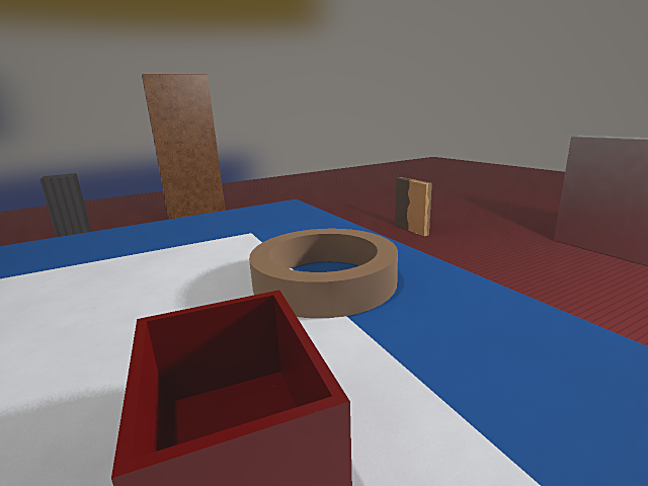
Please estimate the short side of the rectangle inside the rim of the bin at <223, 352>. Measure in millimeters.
50 millimetres
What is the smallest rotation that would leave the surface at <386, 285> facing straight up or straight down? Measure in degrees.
90 deg
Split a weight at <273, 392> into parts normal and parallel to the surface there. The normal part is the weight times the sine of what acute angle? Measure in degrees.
90 deg
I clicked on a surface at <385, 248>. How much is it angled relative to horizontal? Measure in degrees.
0 deg
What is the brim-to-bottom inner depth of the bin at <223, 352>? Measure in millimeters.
40 millimetres
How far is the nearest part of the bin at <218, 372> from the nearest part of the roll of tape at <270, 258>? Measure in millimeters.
49 millimetres
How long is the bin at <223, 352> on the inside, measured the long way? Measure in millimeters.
67 millimetres
